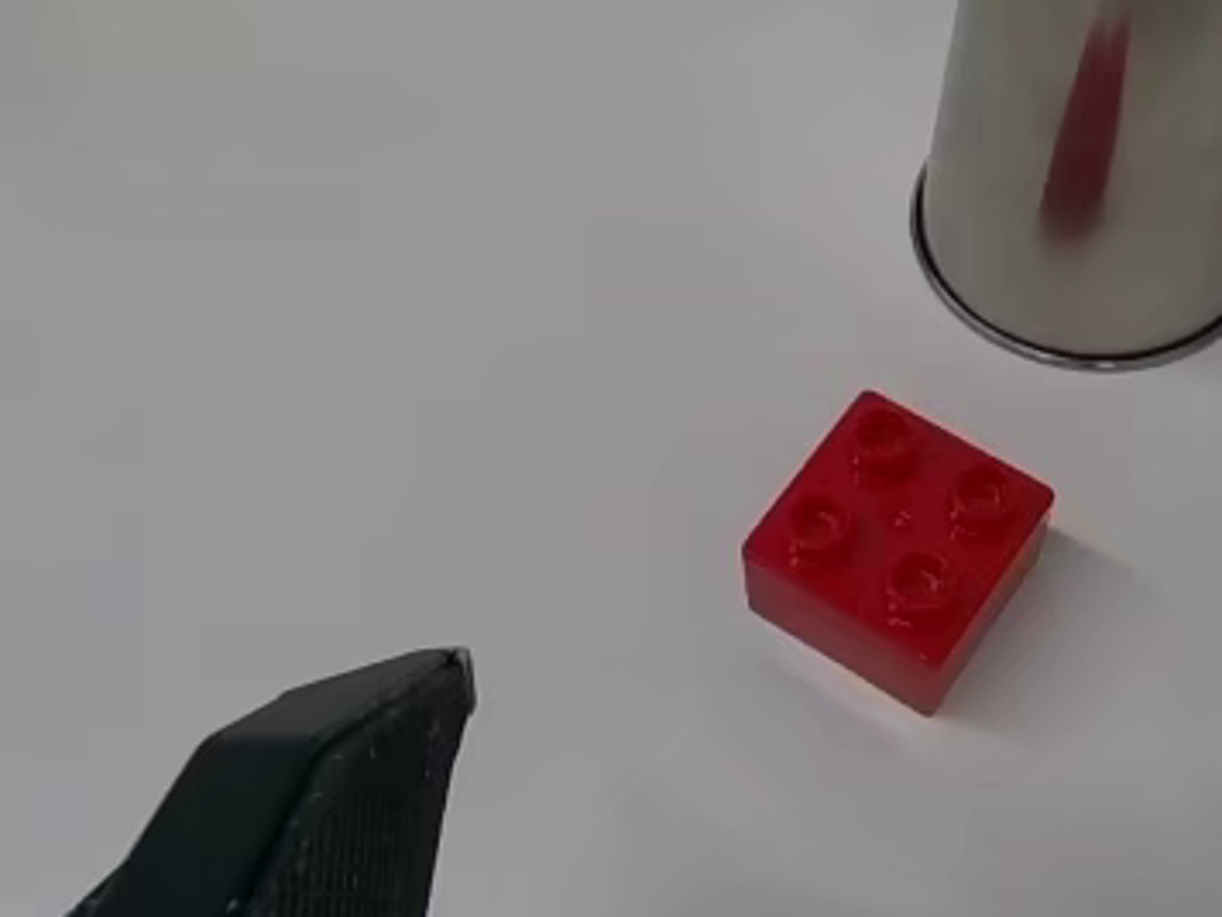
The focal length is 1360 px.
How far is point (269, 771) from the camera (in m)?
0.073
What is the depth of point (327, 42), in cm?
25.9
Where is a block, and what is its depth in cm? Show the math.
Location: (901, 551)
Opposite edges: (828, 654), (960, 436)
Size in the image = sqrt((960 - 828)^2 + (654 - 436)^2) = 255 px
Real size: about 3.6 cm
Depth = focal length * real size / size in the image = 1360 * 3.6 / 255 = 19.2 cm
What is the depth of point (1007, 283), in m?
0.218
